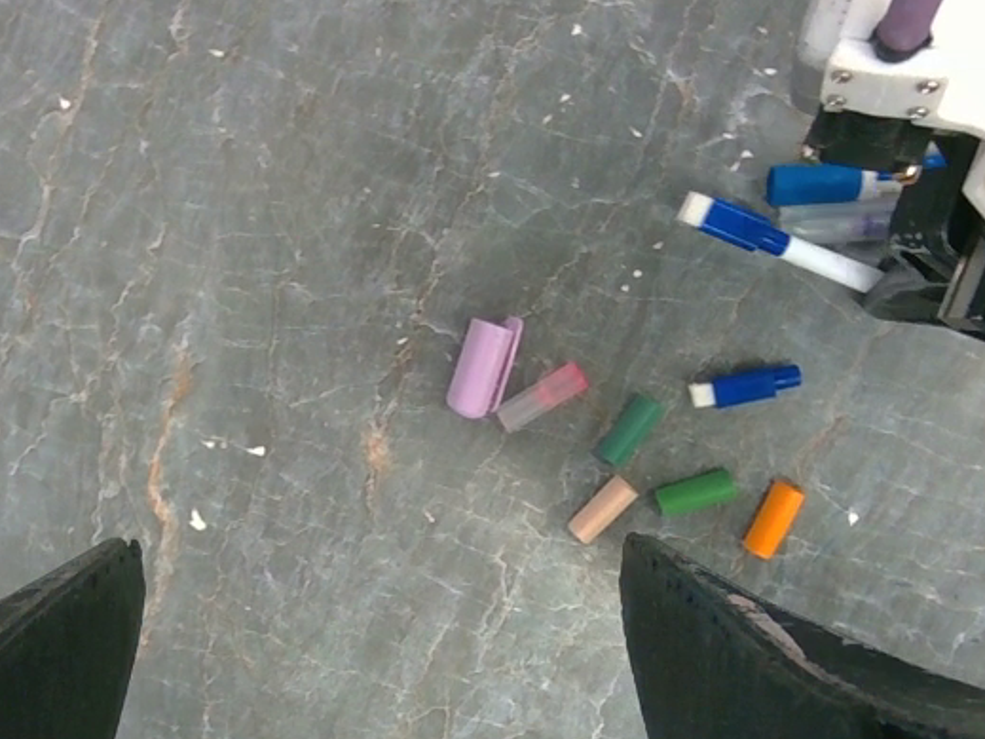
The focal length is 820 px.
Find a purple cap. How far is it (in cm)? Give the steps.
Position in the image: (484, 365)
Endpoints: (467, 418), (496, 324)
Size in the image = sqrt((496 - 467)^2 + (418 - 324)^2) = 98 px
Physical size ≈ 4.0 cm
Depth = focal length * physical size / size in the image = 820 * 4.0 / 98 = 33.5 cm
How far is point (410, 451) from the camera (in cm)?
36.8
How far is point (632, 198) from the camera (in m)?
0.333
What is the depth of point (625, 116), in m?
0.329
